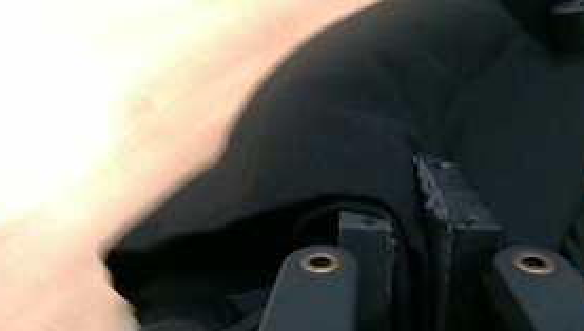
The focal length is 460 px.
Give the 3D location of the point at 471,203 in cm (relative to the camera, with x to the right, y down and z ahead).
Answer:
(3.5, 0.7, 8.5)

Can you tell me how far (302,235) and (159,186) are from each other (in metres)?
0.126

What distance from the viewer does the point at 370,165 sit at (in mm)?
104

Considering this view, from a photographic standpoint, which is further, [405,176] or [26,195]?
[26,195]

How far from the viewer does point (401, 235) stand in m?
0.088

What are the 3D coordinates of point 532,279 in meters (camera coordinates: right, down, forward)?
(0.036, 0.017, 0.064)

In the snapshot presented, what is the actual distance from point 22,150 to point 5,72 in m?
0.057

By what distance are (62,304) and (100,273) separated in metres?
0.016

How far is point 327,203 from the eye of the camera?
100 mm

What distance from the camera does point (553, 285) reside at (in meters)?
0.062

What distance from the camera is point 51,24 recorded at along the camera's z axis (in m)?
0.281

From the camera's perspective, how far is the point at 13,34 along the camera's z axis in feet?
0.897

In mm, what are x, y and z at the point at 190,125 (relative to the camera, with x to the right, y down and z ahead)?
(-49, -20, 238)

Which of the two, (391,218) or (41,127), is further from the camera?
(41,127)

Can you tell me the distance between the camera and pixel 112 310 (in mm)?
176

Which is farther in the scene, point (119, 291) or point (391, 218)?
point (119, 291)

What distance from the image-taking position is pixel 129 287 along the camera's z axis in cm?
17.5

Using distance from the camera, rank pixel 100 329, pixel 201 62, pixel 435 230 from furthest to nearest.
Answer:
pixel 201 62
pixel 100 329
pixel 435 230

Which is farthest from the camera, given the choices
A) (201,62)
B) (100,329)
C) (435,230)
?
(201,62)

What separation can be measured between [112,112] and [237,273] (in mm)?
122

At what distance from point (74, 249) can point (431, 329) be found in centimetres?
15.6

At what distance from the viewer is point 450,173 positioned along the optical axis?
10.3 cm

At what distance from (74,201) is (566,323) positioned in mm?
197
